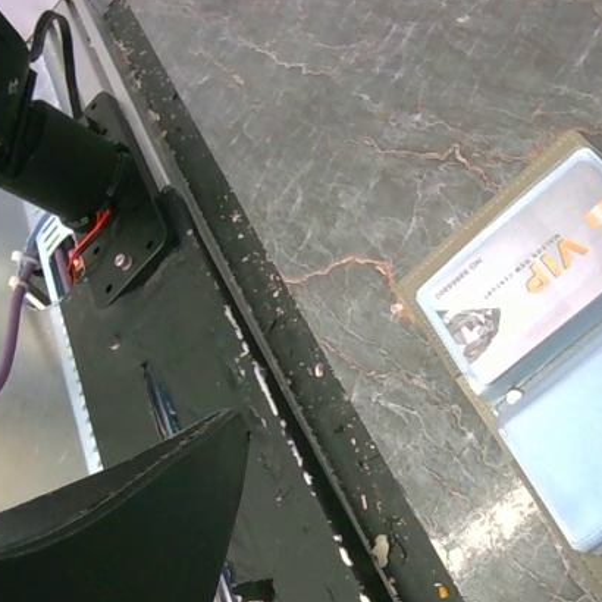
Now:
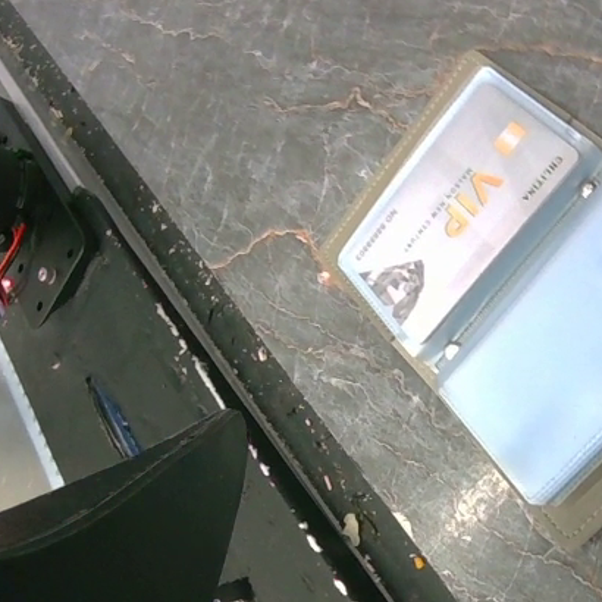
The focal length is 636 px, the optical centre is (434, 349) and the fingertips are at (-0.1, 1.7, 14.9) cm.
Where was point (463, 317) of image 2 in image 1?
[531, 367]
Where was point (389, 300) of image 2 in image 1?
[462, 339]
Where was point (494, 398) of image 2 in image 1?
[550, 446]
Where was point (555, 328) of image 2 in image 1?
out of view
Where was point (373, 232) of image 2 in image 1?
[455, 276]
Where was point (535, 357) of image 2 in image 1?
[596, 414]
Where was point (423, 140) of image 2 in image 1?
[516, 201]
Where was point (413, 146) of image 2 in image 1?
[505, 205]
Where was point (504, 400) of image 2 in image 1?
[560, 449]
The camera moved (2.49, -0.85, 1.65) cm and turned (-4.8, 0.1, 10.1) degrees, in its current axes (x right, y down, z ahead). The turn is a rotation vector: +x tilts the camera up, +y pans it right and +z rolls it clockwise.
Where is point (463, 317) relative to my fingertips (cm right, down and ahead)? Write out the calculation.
In image 1: (531, 367)
Lens distortion: small
Corrected for the turn = (531, 367) rotated by (4.8, -0.1, -10.1) degrees = (527, 297)
Parallax in x = 527 - 463 = 64 px
Pixels from centre = 527 - 434 = 93 px
Depth = (focal length × move right - pixels from centre × move ahead) / parallax = (636 × 2.49 - 93 × 1.65) / 64 = (1583.64 - 153.45) / 64 = 1430.19 / 64 = 22.3 cm
Right of the camera = (x - centre x) × depth / focal length = (463 - 434) × 22.3 / 636 = 1.0 cm
Down from the camera = (y - centre y) × depth / focal length = (317 - 349) × 22.3 / 636 = -1.1 cm
From the fingertips = (right, down, depth) - fingertips = (1.0, -1.1, 22.3) - (-0.1, 1.7, 14.9) = (1.1, -2.8, 7.4) cm
Is that point where the fingertips would close? no
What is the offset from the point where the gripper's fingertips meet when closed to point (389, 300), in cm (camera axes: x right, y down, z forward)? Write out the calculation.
In image 1: (462, 339)
Lens distortion: small
Corrected for the turn = (462, 339) rotated by (4.8, -0.1, -10.1) degrees = (454, 281)
Parallax in x = 454 - 389 = 65 px
Pixels from centre = 454 - 434 = 20 px
Depth = (focal length × move right - pixels from centre × move ahead) / parallax = (636 × 2.49 - 20 × 1.65) / 65 = (1583.64 - 33) / 65 = 1550.64 / 65 = 23.9 cm
Right of the camera = (x - centre x) × depth / focal length = (389 - 434) × 23.9 / 636 = -1.7 cm
Down from the camera = (y - centre y) × depth / focal length = (300 - 349) × 23.9 / 636 = -1.8 cm
From the fingertips = (right, down, depth) - fingertips = (-1.7, -1.8, 23.9) - (-0.1, 1.7, 14.9) = (-1.6, -3.5, 9.0) cm
Is that point where the fingertips would close? no
